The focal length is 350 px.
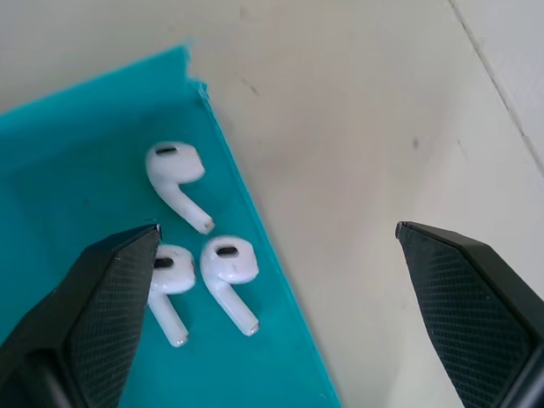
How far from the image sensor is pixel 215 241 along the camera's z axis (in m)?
0.139

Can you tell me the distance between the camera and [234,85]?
0.525ft

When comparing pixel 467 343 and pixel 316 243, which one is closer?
pixel 467 343

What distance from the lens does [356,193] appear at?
0.157 meters

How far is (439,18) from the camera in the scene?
0.172m

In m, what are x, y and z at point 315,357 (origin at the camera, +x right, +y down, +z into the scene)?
(0.018, 0.065, 0.147)

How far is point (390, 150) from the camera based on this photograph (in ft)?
0.535

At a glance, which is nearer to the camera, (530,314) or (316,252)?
(530,314)

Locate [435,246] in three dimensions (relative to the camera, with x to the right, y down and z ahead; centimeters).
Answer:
(3.9, 1.0, 8.3)

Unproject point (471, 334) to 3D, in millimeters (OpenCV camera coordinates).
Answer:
(40, 26, 69)

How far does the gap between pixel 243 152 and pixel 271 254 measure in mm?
47

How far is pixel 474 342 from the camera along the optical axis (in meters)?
0.068

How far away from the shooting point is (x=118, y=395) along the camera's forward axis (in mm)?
69

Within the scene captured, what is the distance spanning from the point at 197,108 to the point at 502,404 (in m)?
0.138

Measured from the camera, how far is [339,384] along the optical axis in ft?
0.493

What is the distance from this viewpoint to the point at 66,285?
61 mm

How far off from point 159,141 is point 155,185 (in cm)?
2.1

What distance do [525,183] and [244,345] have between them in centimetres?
15.2

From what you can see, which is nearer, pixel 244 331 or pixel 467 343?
pixel 467 343

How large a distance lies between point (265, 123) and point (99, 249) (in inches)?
4.10

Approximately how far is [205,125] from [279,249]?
6.3 centimetres
